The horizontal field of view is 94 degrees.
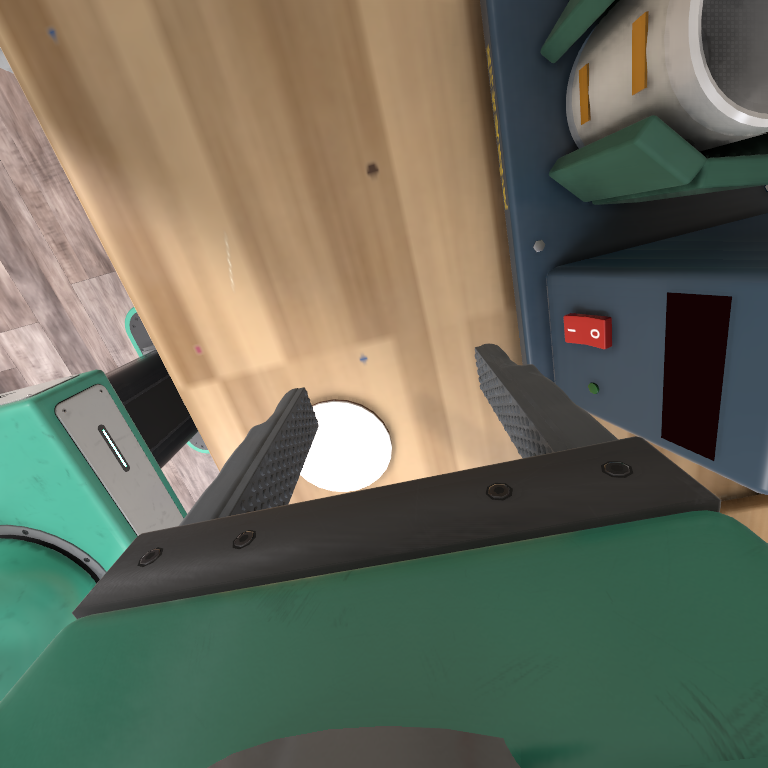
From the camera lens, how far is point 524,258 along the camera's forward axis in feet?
0.783

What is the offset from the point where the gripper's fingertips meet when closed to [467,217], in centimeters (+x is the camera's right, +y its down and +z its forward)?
(5.4, -11.8, 6.4)

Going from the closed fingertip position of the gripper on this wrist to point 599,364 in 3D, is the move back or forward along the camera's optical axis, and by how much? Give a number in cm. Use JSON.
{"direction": "forward", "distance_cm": 3.4}

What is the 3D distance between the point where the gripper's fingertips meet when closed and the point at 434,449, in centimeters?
15.4

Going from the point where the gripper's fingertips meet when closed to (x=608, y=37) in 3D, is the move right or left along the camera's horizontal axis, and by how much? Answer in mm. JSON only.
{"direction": "right", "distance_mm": 97}

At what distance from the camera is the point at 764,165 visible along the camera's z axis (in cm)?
14.3

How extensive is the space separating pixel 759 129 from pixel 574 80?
97 millimetres

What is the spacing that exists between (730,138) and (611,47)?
0.215ft

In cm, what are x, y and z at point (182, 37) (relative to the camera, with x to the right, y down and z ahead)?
(-12.1, -20.8, 21.5)

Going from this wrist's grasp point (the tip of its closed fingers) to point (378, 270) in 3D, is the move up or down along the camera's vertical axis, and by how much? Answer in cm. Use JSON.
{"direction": "up", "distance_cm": 8.6}

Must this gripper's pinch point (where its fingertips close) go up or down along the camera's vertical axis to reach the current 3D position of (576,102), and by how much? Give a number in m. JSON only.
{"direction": "up", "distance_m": 0.153}

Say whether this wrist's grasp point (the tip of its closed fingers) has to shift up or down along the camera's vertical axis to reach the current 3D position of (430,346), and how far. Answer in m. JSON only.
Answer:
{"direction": "up", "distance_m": 0.032}

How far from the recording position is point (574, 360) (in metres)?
0.240

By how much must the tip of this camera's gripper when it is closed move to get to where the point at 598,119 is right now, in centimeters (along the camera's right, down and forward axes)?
(10.4, -13.6, -0.5)

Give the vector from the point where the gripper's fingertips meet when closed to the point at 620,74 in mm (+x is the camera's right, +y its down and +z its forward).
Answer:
(98, -137, -30)

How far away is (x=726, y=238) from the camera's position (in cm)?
18.8

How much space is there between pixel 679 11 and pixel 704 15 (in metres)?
0.108

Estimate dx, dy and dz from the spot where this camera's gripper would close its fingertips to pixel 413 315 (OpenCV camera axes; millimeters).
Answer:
(18, -55, 91)

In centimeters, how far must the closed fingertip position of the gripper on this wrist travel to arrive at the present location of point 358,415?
12.4

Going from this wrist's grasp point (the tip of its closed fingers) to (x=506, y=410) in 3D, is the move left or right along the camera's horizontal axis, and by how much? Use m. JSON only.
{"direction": "right", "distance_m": 0.040}
